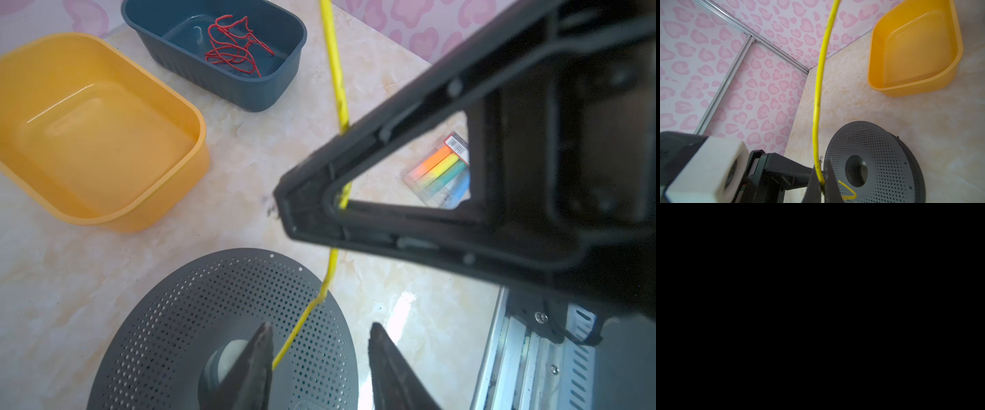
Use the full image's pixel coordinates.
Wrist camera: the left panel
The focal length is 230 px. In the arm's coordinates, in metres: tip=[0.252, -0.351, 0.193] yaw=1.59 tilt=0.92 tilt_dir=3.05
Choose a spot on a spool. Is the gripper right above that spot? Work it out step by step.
Spool: at (198, 320)
Going straight down, the gripper lands at: (298, 330)
Error right in the picture ≈ -0.083 m
Error up in the picture ≈ 0.009 m
Picture right, in the arm's axes = (cos(yaw), sin(yaw)) = (cos(1.59), sin(1.59)) = (-0.019, 1.000)
Picture up, in the arm's axes = (-sin(yaw), cos(yaw)) = (-1.000, -0.019)
Move = error right × picture right + error up × picture up = -0.083 × (-0.019, 1.000) + 0.009 × (-1.000, -0.019) = (-0.007, -0.083) m
Goal = tip + move = (0.252, -0.351) + (-0.007, -0.083) = (0.245, -0.434) m
Length of the move = √((-0.007)² + (-0.083)²) = 0.083 m
Lined up (within 0.02 m)? 0.083 ≥ 0.02, so no
